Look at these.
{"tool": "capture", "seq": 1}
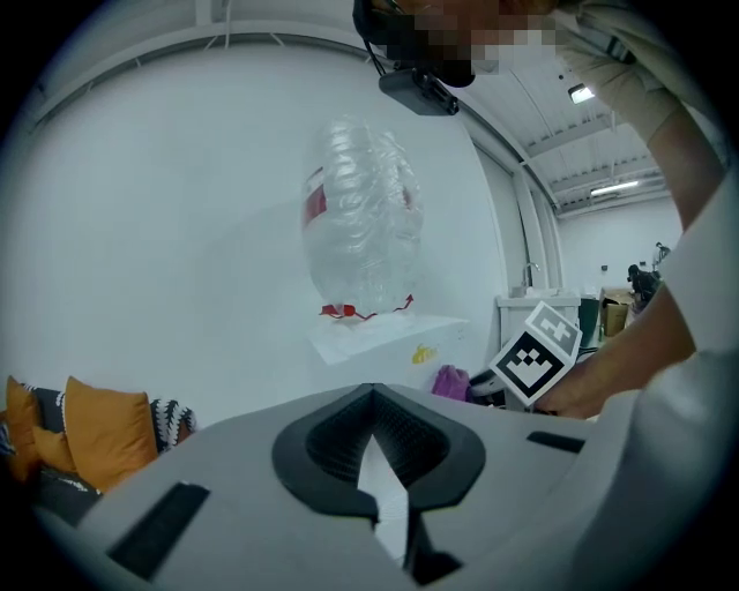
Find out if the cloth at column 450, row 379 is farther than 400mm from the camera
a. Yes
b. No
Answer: b.
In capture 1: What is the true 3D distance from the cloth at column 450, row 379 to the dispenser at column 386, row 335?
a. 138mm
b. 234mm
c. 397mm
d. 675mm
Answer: a.
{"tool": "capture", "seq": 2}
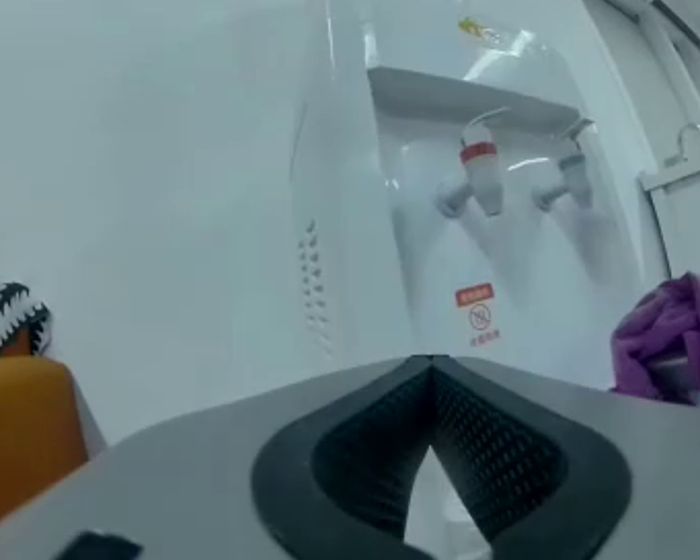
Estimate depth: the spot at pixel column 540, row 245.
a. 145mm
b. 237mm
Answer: b.
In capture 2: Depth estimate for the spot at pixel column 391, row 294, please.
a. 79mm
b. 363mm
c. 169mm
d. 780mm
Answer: c.
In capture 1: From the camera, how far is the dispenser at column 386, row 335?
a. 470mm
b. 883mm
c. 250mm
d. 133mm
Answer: c.
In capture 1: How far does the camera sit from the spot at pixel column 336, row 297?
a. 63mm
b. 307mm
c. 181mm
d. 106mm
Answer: b.
